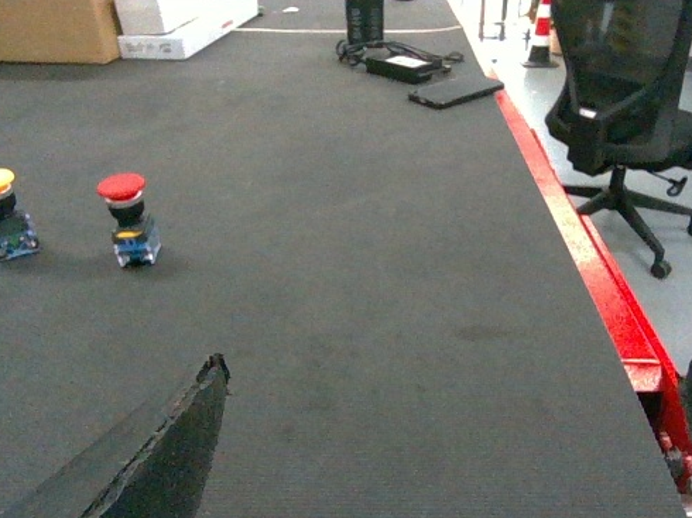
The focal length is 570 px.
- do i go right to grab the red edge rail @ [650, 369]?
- Yes.
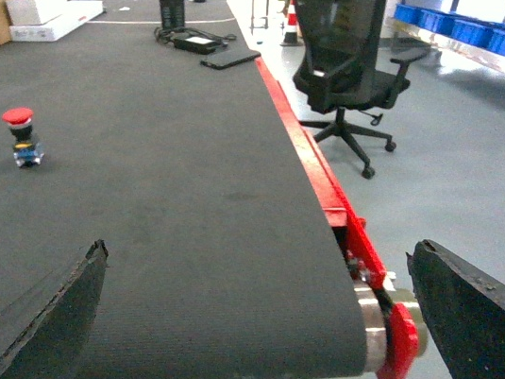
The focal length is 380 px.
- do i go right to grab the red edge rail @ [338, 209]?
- Yes.
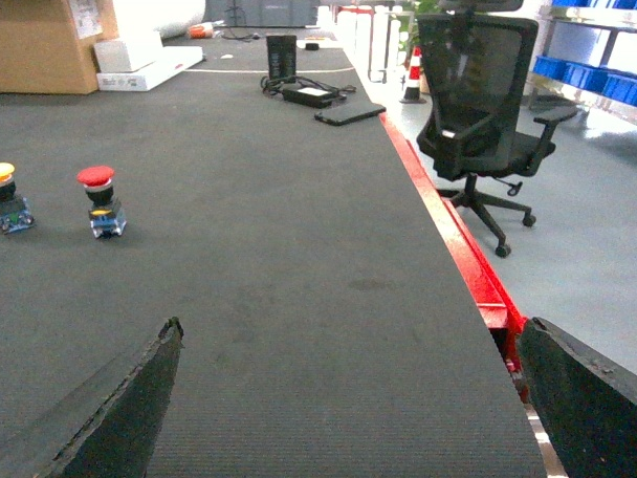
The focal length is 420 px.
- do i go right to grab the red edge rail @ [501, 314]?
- Yes.
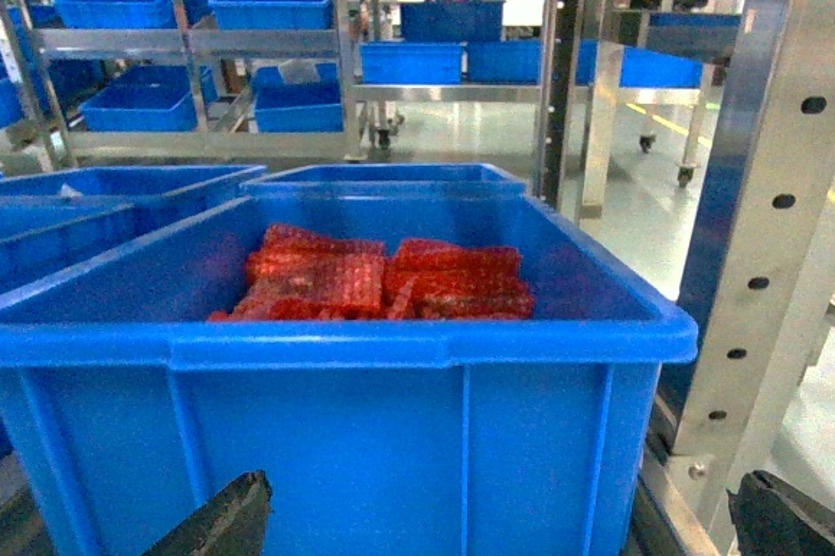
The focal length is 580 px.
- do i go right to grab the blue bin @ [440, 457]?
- No.
